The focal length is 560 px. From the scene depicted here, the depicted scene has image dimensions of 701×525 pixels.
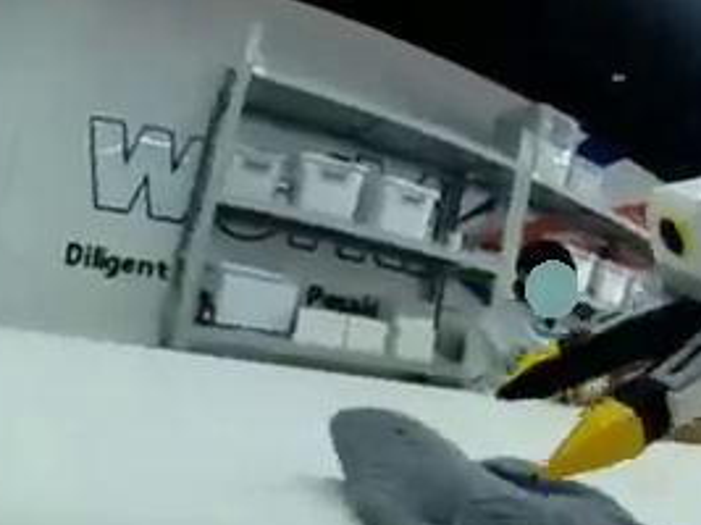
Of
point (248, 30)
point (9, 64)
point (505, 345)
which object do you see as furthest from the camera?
point (248, 30)

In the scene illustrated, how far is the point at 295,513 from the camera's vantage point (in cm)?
37.3

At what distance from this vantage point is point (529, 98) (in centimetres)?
365.6

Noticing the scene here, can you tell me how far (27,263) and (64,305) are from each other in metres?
0.282

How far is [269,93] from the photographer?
2.480 metres

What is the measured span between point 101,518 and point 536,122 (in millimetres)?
3079

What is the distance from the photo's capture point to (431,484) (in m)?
0.385

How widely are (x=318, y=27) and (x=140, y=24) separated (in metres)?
1.000

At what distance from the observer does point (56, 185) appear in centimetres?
243.3

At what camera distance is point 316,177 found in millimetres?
2352

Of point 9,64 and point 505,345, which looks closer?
point 505,345

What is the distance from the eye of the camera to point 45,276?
94.88 inches

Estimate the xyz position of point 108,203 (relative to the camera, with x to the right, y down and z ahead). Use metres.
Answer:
(-1.185, -0.331, 2.564)

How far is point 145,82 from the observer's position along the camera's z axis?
2.635 meters

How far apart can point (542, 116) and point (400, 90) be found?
32.85 inches

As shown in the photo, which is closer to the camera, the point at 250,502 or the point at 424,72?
the point at 250,502

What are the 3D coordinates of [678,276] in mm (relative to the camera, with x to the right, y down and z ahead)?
(185, 1, 277)

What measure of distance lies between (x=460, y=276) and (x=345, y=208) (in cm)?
118.8

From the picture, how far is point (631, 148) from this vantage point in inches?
155.21

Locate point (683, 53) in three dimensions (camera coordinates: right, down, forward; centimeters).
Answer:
(188.4, -133.2, 268.8)

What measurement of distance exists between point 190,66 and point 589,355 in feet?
9.300

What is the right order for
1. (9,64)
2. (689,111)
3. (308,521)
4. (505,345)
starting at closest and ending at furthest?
(308,521), (505,345), (9,64), (689,111)

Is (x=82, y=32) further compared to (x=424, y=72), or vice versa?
(x=424, y=72)
